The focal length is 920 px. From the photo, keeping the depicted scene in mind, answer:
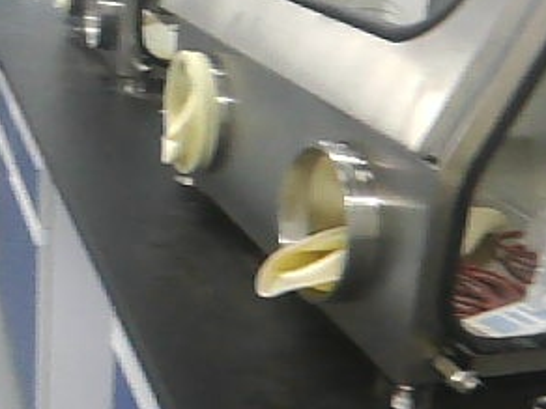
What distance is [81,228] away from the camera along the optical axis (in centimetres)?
113.8

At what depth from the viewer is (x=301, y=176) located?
90.6 cm

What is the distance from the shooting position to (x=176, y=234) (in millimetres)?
1146

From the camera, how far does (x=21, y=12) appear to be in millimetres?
2603

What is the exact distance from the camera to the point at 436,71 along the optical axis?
718 millimetres

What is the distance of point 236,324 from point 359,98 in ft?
0.911

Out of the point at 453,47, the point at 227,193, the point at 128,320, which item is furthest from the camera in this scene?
the point at 227,193

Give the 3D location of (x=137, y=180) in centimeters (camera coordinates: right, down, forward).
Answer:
(-19.0, -3.3, 133.6)

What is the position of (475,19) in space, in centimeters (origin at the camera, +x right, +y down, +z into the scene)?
(15.5, -14.2, 70.8)

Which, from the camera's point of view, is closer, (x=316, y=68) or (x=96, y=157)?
(x=316, y=68)

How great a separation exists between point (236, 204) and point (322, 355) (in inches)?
11.25

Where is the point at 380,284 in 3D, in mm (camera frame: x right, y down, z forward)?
(93, 70, 799)

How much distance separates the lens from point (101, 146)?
1479 millimetres

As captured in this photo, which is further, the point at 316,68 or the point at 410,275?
the point at 316,68

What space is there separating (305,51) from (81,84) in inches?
41.57

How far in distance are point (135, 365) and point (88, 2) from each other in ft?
3.924

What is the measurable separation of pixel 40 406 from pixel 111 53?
0.715 metres

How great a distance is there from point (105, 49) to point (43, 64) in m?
0.149

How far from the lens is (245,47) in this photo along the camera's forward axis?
101.6 centimetres

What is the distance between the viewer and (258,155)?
104.1 cm

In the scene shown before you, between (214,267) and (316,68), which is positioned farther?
(214,267)

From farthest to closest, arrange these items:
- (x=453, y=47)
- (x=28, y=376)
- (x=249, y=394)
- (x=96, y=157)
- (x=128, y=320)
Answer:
(x=28, y=376) → (x=96, y=157) → (x=128, y=320) → (x=249, y=394) → (x=453, y=47)

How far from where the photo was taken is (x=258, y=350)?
2.877 feet
